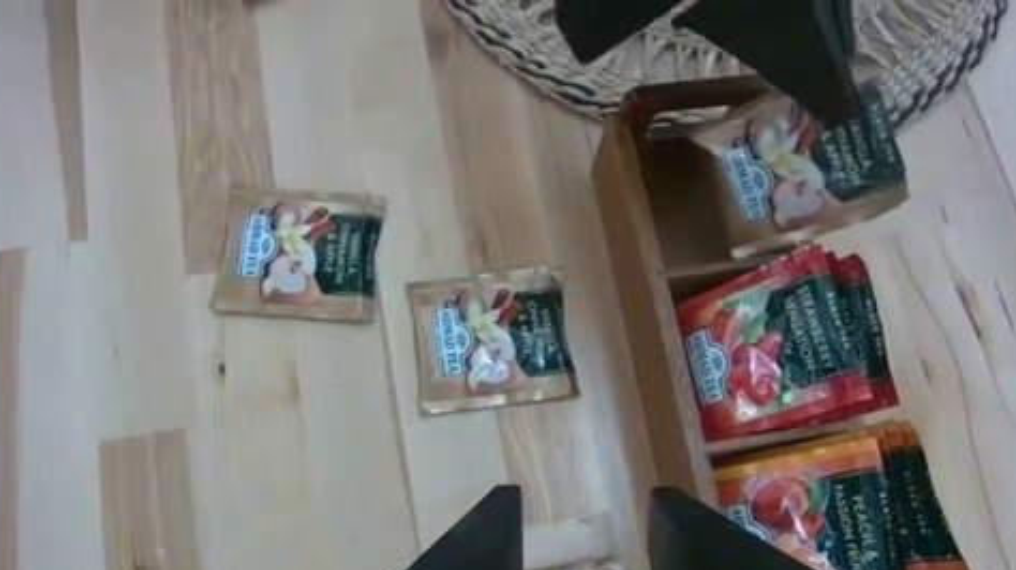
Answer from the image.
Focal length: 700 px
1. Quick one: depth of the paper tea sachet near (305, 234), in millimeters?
approx. 334 mm
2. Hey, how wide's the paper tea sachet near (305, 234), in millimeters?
approx. 71 mm
